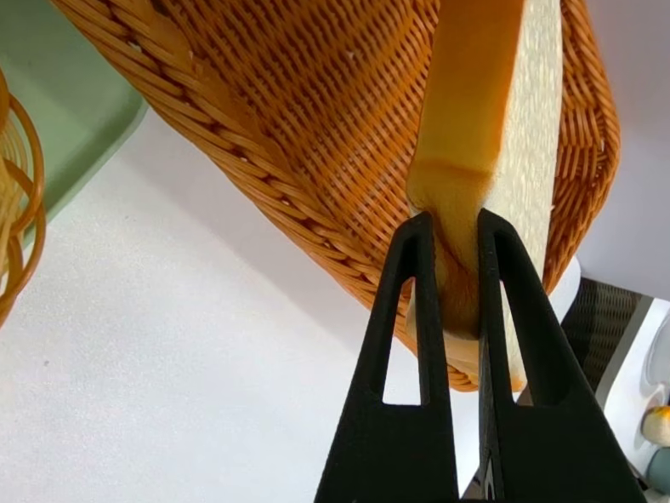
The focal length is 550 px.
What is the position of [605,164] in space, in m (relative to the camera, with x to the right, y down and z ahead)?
(0.170, -0.055, 0.328)

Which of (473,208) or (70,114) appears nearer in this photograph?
(473,208)

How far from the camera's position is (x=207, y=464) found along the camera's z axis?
0.992 feet

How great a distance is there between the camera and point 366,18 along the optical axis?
0.963 ft

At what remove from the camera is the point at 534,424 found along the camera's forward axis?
0.077 metres

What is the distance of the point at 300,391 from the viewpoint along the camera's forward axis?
1.085ft

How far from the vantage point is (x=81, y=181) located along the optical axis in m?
0.236

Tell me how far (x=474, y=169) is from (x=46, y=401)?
0.217 m

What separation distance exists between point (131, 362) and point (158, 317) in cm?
2.3

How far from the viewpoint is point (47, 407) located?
248 millimetres

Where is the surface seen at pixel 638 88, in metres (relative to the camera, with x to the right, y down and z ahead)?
(0.179, -0.096, 0.305)

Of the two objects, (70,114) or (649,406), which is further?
(649,406)

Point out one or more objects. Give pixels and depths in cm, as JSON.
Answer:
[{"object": "basket", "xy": [293, 98], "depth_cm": 27.8}]

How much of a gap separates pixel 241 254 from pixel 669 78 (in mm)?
251

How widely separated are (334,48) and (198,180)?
0.318ft

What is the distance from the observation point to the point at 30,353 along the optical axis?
0.787 feet

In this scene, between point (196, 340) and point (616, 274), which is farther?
point (616, 274)

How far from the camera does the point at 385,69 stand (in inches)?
12.16
